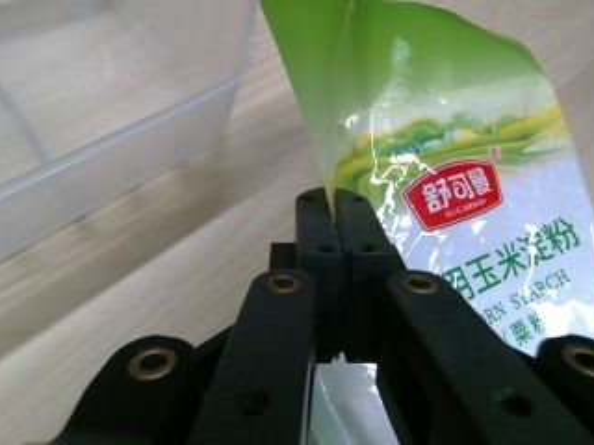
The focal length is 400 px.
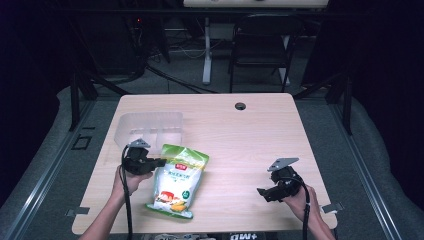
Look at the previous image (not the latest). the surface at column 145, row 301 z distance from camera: 158 millimetres.
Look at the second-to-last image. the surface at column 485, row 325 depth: 65 millimetres.
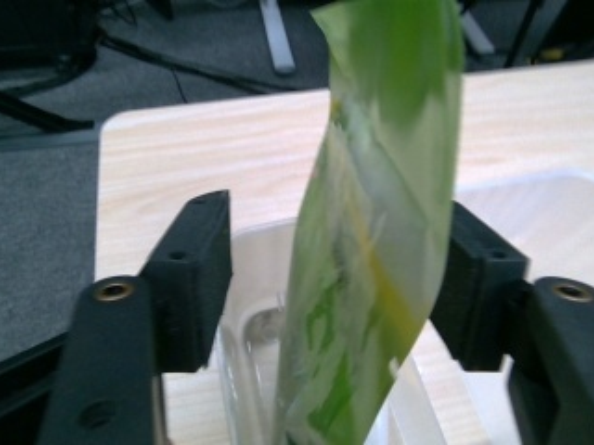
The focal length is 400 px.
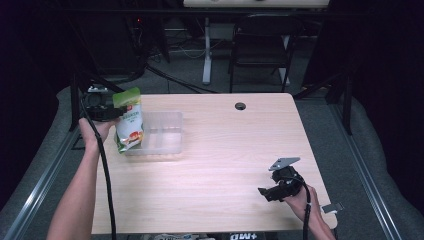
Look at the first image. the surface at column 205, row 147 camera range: 190 millimetres.
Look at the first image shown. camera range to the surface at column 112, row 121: 189 millimetres.
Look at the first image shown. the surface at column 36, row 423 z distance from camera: 134 millimetres.
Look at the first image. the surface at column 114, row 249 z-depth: 164 millimetres.
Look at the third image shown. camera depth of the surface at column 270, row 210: 320 millimetres.
